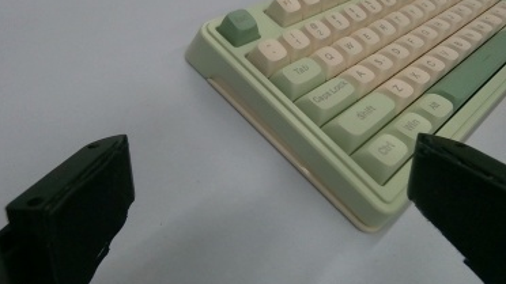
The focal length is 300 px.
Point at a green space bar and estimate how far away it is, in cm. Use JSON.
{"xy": [456, 87], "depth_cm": 16.5}
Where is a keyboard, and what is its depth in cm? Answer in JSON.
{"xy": [376, 57], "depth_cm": 17.1}
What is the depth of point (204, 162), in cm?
15.1
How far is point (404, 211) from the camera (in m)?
0.145
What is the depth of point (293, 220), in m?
0.136
